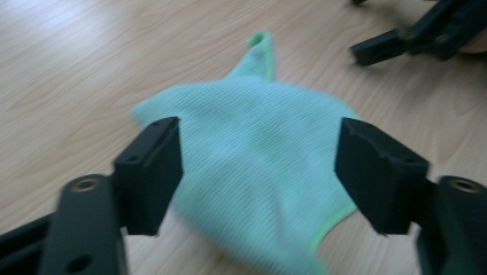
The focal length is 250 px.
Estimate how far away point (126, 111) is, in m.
0.20
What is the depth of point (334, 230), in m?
0.17
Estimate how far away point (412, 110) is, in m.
0.22
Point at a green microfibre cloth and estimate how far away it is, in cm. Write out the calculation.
Position in the image: (259, 149)
Endpoints: (181, 85), (333, 225)
Size in pixels = sqrt((333 - 181)^2 + (225 - 85)^2) = 207 px
Real size: about 15.4 cm
Depth = focal length * real size / size in pixels = 250 * 15.4 / 207 = 18.6 cm
